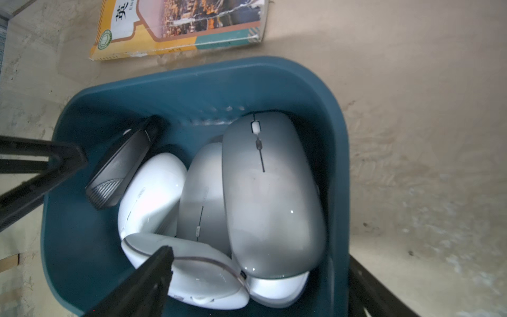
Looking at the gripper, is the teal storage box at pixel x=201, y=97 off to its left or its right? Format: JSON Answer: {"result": "left"}
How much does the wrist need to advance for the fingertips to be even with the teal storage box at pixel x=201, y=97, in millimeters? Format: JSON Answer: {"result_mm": 84}
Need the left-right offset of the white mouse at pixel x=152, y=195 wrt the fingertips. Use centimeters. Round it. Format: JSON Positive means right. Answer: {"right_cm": -9}
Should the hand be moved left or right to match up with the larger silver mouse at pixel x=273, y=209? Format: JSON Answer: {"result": "right"}
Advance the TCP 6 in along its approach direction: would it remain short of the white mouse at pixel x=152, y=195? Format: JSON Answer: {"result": false}
